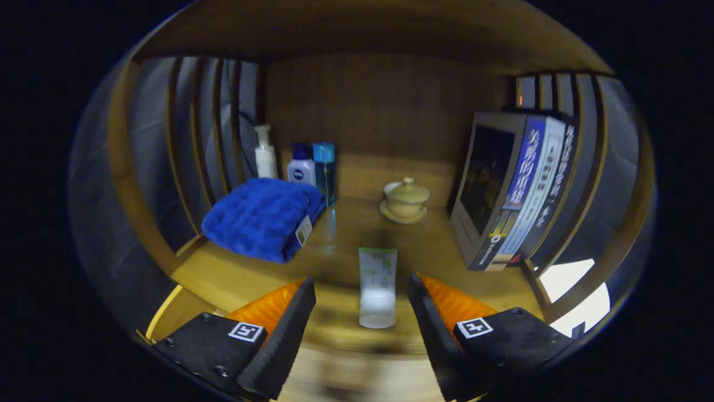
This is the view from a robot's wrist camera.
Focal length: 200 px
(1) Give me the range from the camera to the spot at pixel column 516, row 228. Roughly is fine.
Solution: It's about 8 inches away.
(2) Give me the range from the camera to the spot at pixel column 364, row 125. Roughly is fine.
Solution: It's about 15 inches away.
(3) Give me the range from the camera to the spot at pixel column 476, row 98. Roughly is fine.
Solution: It's about 12 inches away.
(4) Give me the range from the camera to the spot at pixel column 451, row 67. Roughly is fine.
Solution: It's about 11 inches away.
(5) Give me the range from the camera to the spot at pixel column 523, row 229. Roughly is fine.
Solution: It's about 8 inches away.
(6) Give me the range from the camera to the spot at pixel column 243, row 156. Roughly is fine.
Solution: It's about 15 inches away.
